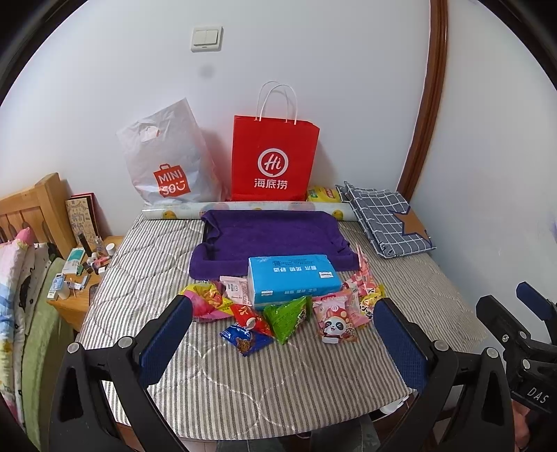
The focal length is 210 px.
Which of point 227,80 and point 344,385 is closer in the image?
point 344,385

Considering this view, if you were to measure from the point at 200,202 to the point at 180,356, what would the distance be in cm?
41.6

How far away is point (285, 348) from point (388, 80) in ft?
2.76

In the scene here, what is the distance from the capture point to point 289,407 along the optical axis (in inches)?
8.83

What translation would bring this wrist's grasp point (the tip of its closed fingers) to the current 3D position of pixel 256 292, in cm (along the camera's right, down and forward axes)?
(-4.1, 5.3, 19.6)

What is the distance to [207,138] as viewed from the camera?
58.2 cm

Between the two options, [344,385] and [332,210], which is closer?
[344,385]

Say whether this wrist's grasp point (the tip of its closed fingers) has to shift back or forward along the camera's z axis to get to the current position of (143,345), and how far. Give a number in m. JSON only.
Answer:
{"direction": "back", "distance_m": 0.068}

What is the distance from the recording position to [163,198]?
525 mm

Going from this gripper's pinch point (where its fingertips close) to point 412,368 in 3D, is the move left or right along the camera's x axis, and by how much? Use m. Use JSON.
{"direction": "right", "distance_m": 0.052}

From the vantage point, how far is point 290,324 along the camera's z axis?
12.03 inches

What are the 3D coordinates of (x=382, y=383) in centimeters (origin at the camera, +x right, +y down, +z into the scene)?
(16.1, 23.6, 25.7)

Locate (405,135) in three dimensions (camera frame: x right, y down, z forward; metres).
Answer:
(0.484, -0.397, 0.676)

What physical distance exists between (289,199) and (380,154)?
0.41 metres

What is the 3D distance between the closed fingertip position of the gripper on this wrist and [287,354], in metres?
0.22

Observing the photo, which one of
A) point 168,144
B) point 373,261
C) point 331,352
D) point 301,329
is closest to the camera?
point 331,352

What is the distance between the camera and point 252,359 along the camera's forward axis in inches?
11.09

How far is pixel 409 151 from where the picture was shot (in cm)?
71.7

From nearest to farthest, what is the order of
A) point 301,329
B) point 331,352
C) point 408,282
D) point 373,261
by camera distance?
point 331,352 < point 301,329 < point 408,282 < point 373,261

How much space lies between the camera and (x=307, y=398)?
237 mm

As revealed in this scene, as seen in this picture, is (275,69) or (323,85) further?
(323,85)

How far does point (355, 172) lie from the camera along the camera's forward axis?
2.472 feet

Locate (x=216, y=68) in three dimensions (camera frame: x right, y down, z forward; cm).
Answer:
(-18.9, -48.0, 45.2)

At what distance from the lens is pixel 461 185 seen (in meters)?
0.52

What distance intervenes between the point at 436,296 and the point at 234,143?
661 millimetres

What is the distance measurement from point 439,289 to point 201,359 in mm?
572

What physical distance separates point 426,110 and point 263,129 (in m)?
0.63
